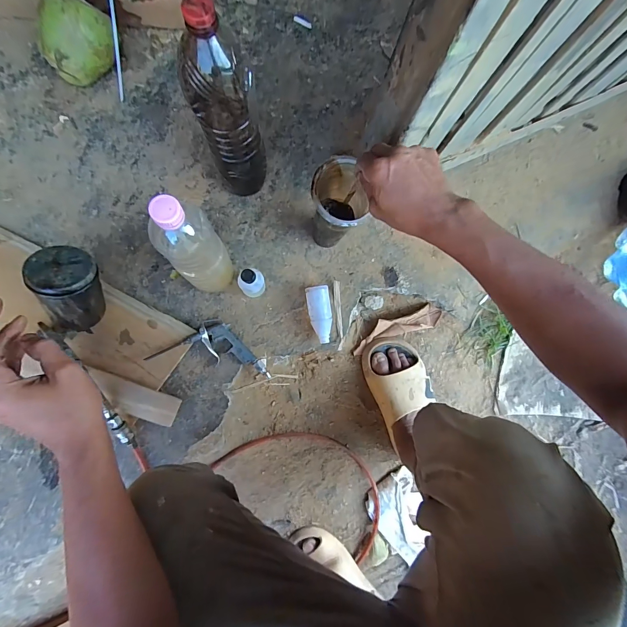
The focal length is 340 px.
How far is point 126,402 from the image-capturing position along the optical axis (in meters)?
0.550

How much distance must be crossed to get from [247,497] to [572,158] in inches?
37.40

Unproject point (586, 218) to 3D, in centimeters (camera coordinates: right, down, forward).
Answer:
(60.3, -20.9, 74.5)

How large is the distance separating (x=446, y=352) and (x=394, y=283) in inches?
7.56

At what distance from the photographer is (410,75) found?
35.4cm

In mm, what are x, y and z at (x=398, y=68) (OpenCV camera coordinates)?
(92, -266, 366)

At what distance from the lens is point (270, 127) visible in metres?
0.640

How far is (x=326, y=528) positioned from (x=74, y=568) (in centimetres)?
49.2

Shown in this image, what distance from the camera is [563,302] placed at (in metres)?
0.306

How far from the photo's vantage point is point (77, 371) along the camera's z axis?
33.0 centimetres

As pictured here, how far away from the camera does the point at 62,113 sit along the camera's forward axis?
59.9 cm

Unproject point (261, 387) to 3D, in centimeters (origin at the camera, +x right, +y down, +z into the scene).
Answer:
(-9.7, 13.8, 62.6)

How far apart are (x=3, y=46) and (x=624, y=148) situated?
1230 millimetres

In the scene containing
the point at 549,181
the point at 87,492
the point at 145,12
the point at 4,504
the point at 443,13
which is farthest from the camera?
the point at 549,181

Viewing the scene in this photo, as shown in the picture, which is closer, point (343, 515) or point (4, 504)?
point (4, 504)

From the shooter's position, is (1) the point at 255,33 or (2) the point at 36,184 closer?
(2) the point at 36,184

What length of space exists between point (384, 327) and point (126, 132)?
1.956 feet

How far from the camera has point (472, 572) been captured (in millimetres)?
243

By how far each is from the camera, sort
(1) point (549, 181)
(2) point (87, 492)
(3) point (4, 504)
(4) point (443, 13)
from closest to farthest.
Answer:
(4) point (443, 13) < (2) point (87, 492) < (3) point (4, 504) < (1) point (549, 181)

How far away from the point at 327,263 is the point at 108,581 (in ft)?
1.678

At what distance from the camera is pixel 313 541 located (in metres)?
0.657

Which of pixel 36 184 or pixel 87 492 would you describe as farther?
pixel 36 184

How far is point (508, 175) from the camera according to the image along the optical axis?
0.689 meters
